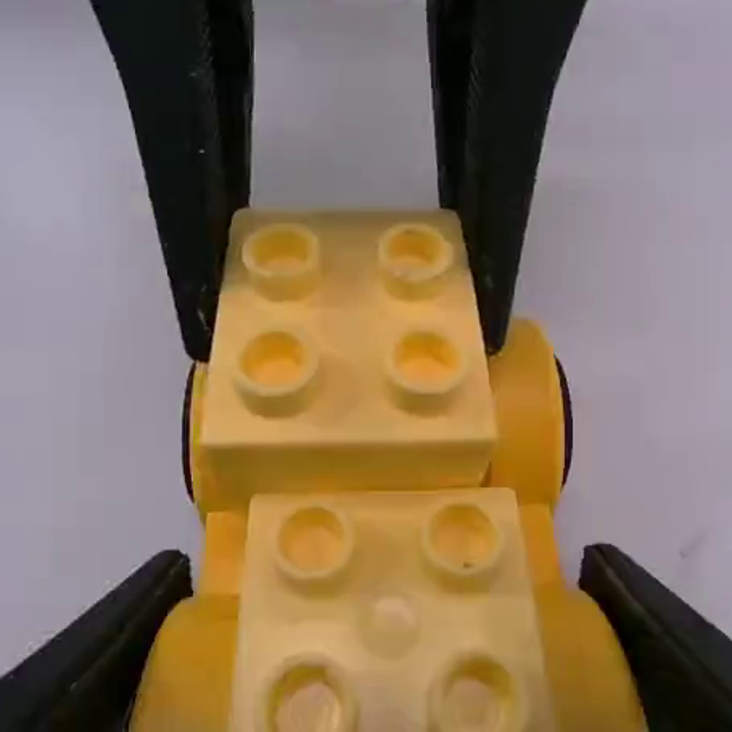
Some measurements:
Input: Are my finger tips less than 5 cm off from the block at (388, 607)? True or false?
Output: True.
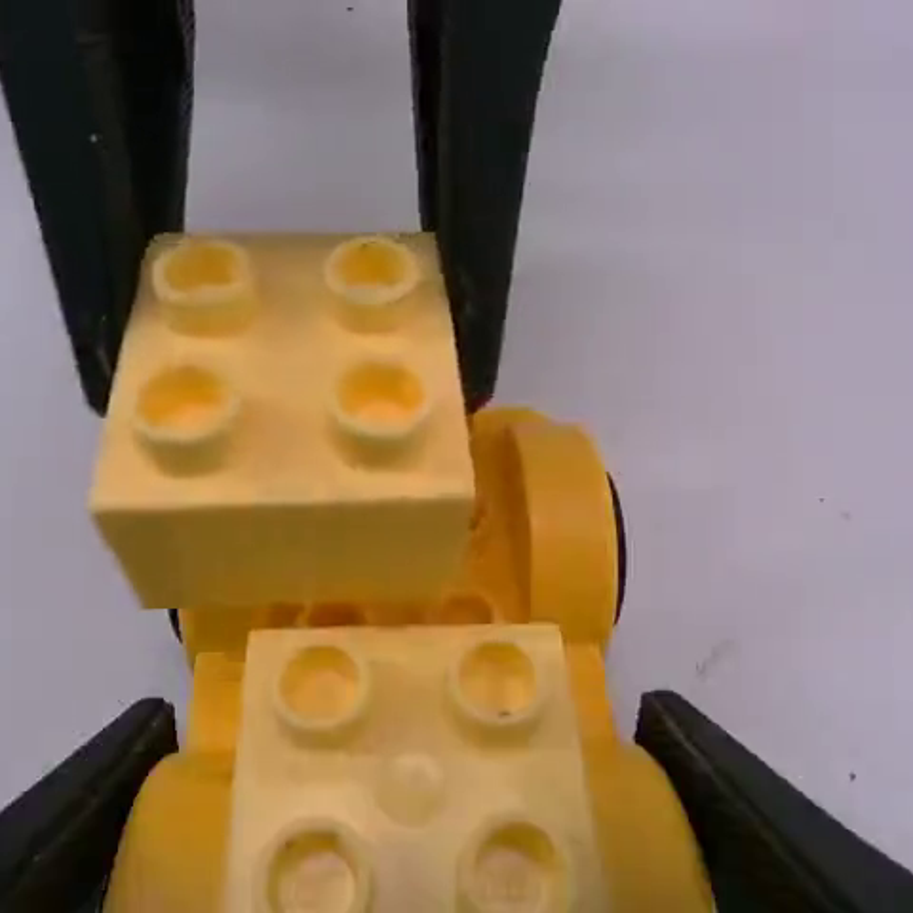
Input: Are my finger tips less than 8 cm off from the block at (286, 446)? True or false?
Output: True.
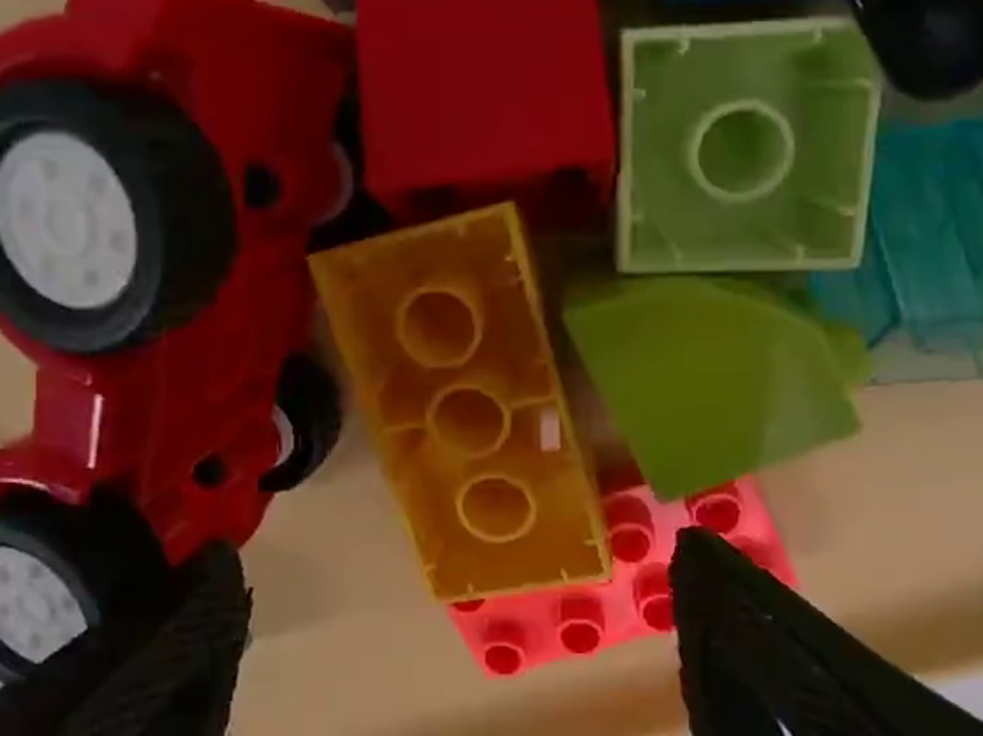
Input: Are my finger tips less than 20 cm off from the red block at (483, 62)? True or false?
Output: True.
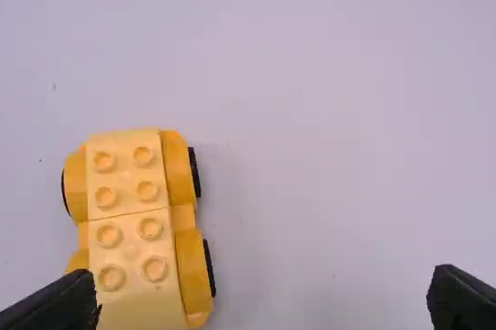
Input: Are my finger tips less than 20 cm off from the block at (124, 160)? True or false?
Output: True.
